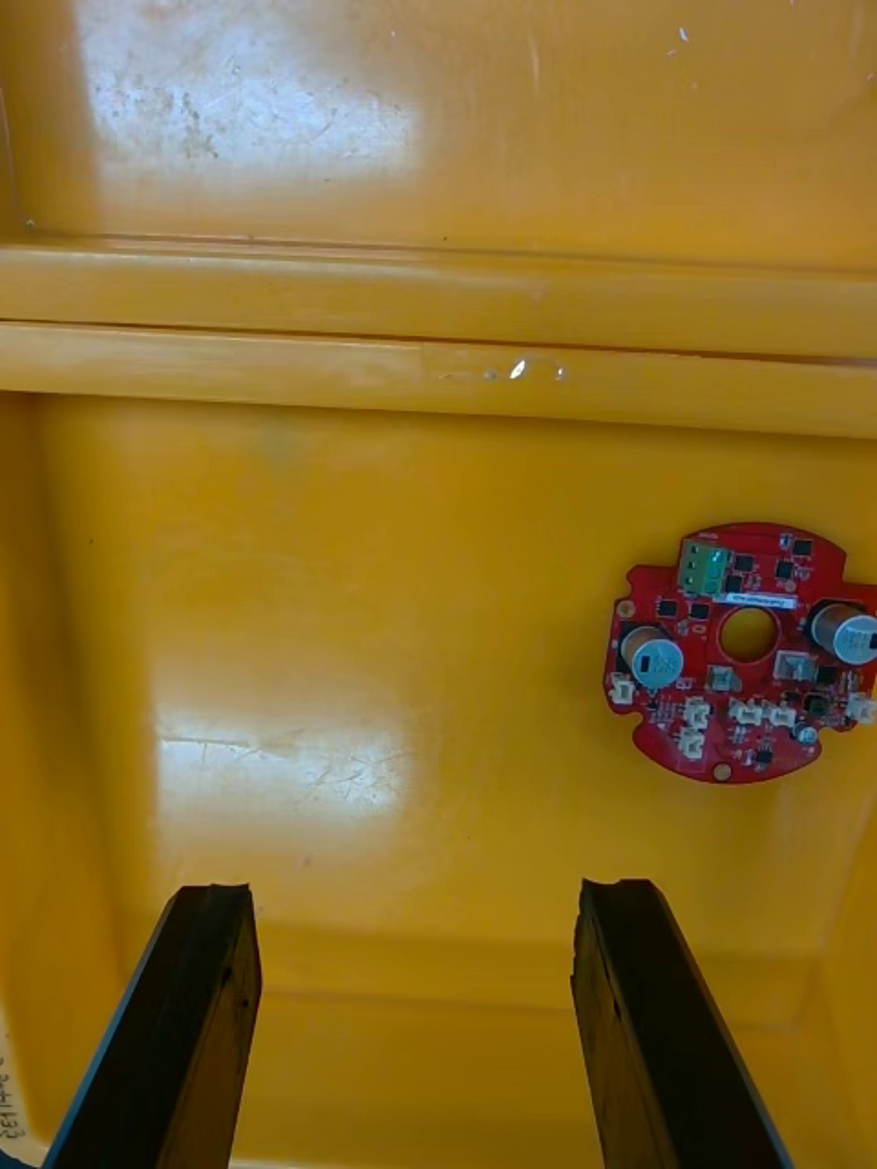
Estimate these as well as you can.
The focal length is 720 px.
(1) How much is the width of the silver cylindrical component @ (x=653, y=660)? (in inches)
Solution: 0.8 inches
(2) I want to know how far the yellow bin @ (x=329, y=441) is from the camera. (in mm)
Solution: 229 millimeters
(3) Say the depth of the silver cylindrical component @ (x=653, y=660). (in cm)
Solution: 22.3 centimeters
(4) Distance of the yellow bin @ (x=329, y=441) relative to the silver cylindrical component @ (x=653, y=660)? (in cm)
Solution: 12.3 centimeters
